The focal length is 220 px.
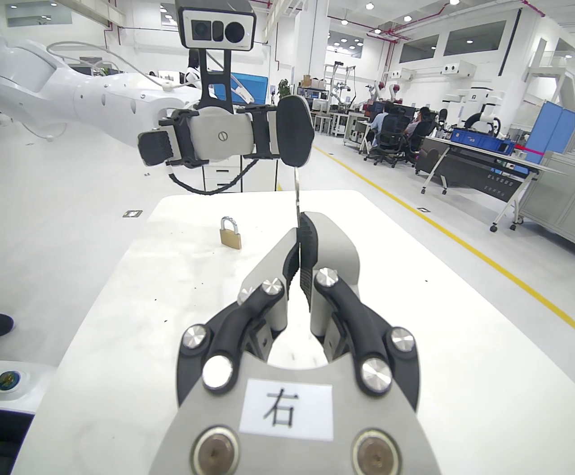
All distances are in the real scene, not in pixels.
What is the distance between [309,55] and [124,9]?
204.44 inches

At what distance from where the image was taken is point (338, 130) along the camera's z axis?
6.062 meters

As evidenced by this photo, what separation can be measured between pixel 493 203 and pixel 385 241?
3.577 metres

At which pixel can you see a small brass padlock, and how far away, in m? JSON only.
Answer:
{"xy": [230, 234], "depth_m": 0.402}

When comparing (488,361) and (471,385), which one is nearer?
(471,385)

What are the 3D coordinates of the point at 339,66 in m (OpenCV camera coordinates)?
(1.485, -4.549, 5.957)

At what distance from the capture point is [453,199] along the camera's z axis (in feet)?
9.379

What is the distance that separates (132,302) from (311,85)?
6687 mm

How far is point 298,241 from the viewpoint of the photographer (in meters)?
0.109

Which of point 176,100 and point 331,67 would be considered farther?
point 331,67

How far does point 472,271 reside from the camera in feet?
5.093

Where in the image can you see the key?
(297, 197)

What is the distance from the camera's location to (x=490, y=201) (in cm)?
287.6

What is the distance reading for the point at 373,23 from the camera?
5673mm

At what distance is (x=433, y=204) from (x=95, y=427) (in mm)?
3293

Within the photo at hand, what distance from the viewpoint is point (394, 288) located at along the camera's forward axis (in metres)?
0.344

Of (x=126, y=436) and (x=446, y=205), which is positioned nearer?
(x=126, y=436)

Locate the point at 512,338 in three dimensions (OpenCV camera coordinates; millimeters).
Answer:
(313, 158, 267)

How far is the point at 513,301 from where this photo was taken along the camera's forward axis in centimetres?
129.6
